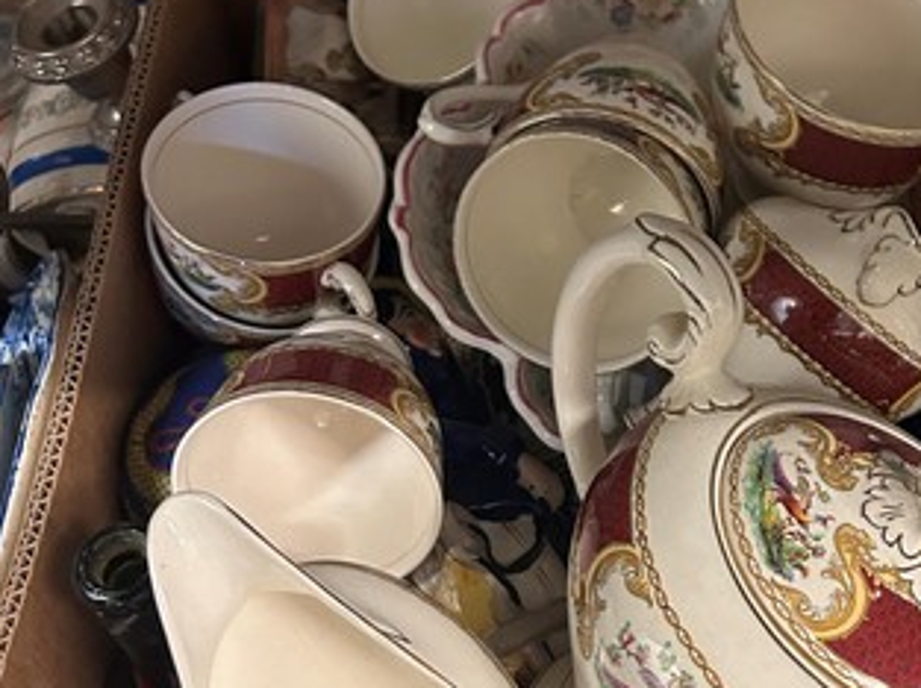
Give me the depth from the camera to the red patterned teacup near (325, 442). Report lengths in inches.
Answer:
Approx. 25.9 in.
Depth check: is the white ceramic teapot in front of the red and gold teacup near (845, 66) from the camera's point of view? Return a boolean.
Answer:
True
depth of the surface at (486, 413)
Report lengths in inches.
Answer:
Approx. 28.0 in.
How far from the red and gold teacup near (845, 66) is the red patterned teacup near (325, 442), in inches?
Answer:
Approx. 7.6 in.
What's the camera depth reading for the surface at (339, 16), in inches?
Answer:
Approx. 30.6 in.
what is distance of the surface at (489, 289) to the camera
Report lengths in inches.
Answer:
Approx. 26.3 in.
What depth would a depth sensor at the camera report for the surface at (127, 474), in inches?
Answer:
Approx. 27.8 in.
